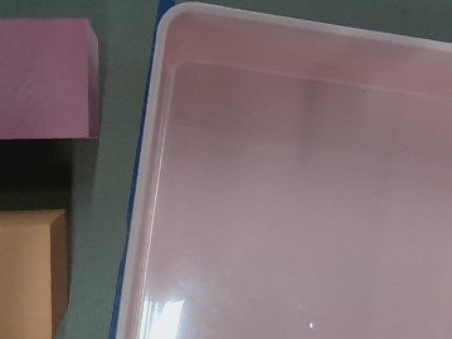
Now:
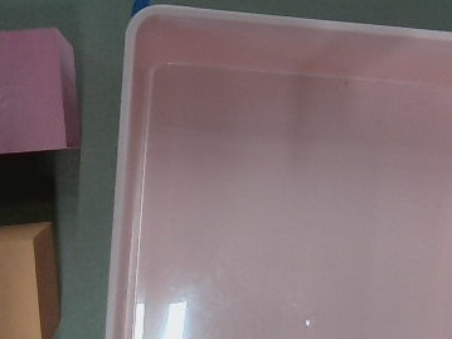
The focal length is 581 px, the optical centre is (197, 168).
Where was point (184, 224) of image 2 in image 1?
[196, 221]
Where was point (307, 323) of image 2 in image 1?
[311, 325]
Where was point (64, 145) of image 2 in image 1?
[87, 135]
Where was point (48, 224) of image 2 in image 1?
[63, 212]
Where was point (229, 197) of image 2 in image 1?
[242, 196]
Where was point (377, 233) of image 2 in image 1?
[385, 241]
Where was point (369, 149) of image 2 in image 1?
[382, 158]
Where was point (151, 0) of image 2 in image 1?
out of view
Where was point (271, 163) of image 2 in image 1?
[285, 165]
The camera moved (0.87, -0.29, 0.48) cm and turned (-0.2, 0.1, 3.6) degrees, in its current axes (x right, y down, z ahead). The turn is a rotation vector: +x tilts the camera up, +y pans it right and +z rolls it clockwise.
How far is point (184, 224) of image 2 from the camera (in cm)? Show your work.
Same point in image 1: (196, 221)
Lens distortion: small
Without the rotation = (196, 221) rotated by (0.2, -0.1, -3.6) degrees = (198, 219)
Shift in x = 198 − 184 = 14 px
Pixels from centre = 198 − 197 = 1 px
Depth = (focal length × move right − pixels from centre × move ahead) ÷ shift = (581 × 0.87 − 1 × 0.48) ÷ 14 = (505.47 − 0.48) ÷ 14 = 504.99 ÷ 14 = 36.1 cm
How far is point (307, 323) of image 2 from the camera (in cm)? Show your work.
Same point in image 1: (311, 325)
Lens distortion: small
Without the rotation = (311, 325) rotated by (0.2, -0.1, -3.6) degrees = (319, 315)
Shift in x = 319 − 307 = 12 px
Pixels from centre = 319 − 197 = 122 px
Depth = (focal length × move right − pixels from centre × move ahead) ÷ shift = (581 × 0.87 − 122 × 0.48) ÷ 12 = (505.47 − 58.56) ÷ 12 = 446.91 ÷ 12 = 37.2 cm
